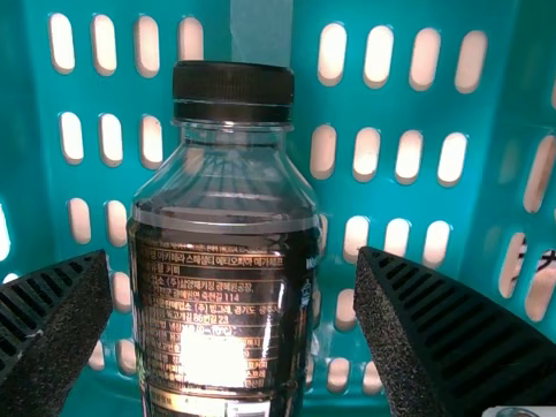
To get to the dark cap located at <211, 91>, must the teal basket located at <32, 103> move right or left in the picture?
right

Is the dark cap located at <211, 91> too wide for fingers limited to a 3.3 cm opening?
no

